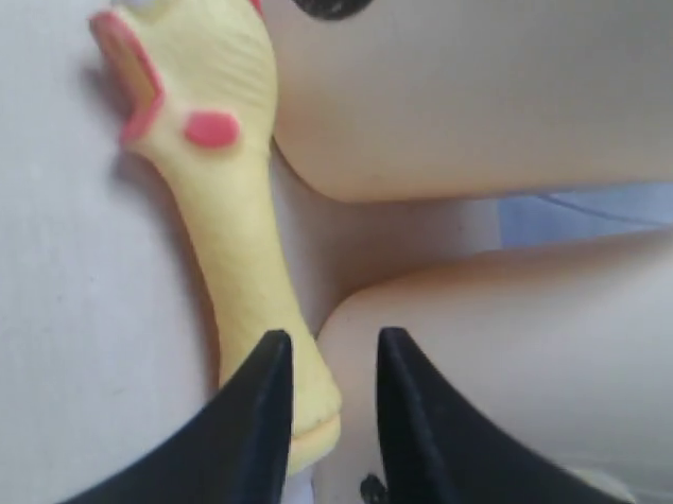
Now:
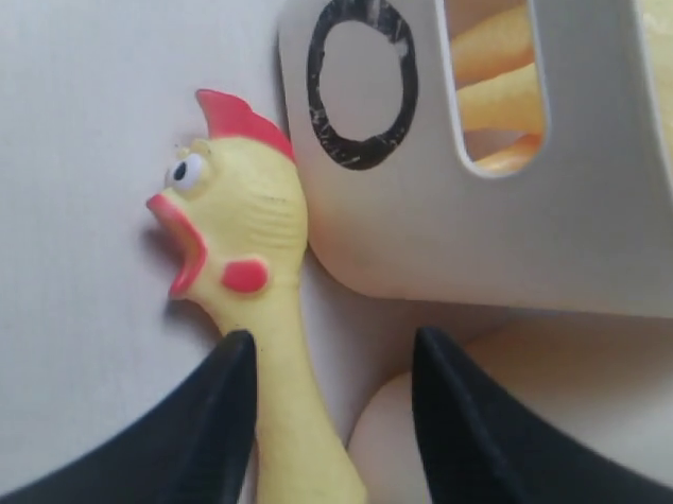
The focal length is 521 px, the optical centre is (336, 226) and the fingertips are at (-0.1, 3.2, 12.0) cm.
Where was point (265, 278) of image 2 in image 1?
[236, 134]
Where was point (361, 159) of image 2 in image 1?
[343, 7]
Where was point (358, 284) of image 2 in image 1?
[326, 183]
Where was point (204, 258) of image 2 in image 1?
[162, 101]
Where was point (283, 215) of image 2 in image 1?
[258, 63]
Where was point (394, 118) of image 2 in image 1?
out of view
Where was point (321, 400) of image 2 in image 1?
[293, 289]
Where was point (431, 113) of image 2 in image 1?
out of view
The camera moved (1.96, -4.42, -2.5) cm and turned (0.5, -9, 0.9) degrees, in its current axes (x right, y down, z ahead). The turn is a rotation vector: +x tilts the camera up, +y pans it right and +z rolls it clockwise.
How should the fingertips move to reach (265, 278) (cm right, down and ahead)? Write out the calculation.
Match in image 1: (236, 134)
Lens distortion: small
Corrected for the turn = (236, 134) rotated by (-0.5, 9, -0.9) degrees = (318, 141)
Shift in y = 141 − 278 = -137 px
Pixels from centre = 141 − 226 = -85 px
Depth = (focal length × move down − pixels from centre × move ahead) ÷ shift = (521 × (-4.42) − (-85) × (-2.5)) ÷ (-137) = (-2302.82 − 212.5) ÷ (-137) = -2515.32 ÷ (-137) = 18.4 cm
Right of the camera = (x − centre x) × depth ÷ focal length = (265 − 336) × 18.4 ÷ 521 = -2.5 cm
Down from the camera = (y − centre y) × depth ÷ focal length = (278 − 226) × 18.4 ÷ 521 = 1.8 cm
Offset = (right, down, depth) − fingertips = (-2.5, 1.8, 18.4) − (-0.1, 3.2, 12.0) = (-2.4, -1.4, 6.4) cm
Would closing now pinch that exact spot? no
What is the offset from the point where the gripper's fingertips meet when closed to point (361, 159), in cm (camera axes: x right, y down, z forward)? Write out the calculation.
Match in image 1: (343, 7)
Lens distortion: small
Corrected for the turn = (343, 7) rotated by (-0.5, 9, -0.9) degrees = (422, 9)
Shift in y = 9 − 159 = -150 px
Pixels from centre = 9 − 226 = -217 px
Depth = (focal length × move down − pixels from centre × move ahead) ÷ shift = (521 × (-4.42) − (-217) × (-2.5)) ÷ (-150) = (-2302.82 − 542.5) ÷ (-150) = -2845.32 ÷ (-150) = 19.0 cm
Right of the camera = (x − centre x) × depth ÷ focal length = (361 − 336) × 19.0 ÷ 521 = 0.9 cm
Down from the camera = (y − centre y) × depth ÷ focal length = (159 − 226) × 19.0 ÷ 521 = -2.4 cm
Offset = (right, down, depth) − fingertips = (0.9, -2.4, 19.0) − (-0.1, 3.2, 12.0) = (1.0, -5.6, 7.0) cm
Would closing now pinch that exact spot? no
